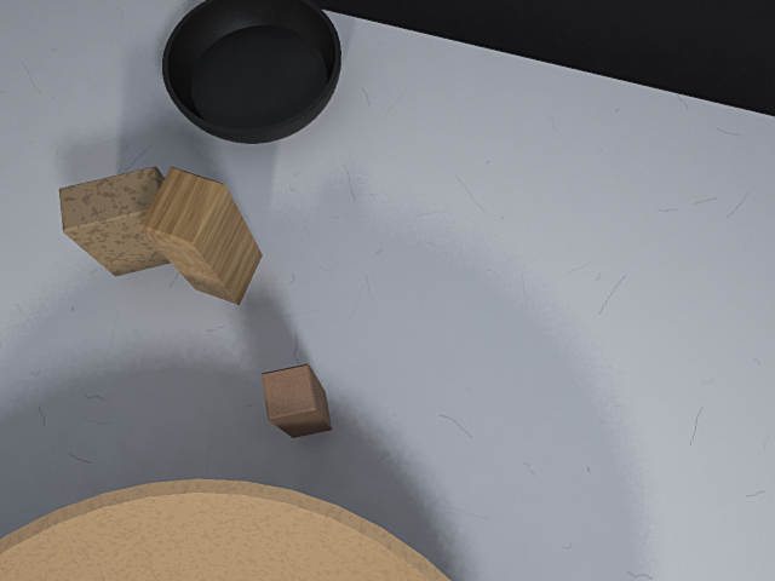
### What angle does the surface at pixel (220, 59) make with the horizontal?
0°

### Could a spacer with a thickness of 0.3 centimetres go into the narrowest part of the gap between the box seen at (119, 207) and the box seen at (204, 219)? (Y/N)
Y

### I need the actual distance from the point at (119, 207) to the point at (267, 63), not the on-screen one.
13.2 centimetres

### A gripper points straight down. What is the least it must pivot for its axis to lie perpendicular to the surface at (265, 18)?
58°

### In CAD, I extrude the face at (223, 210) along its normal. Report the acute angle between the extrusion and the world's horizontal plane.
0°

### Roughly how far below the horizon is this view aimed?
70°

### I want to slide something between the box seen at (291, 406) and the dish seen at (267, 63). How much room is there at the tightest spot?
12.9 centimetres

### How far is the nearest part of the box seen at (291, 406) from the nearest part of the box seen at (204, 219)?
5.3 centimetres

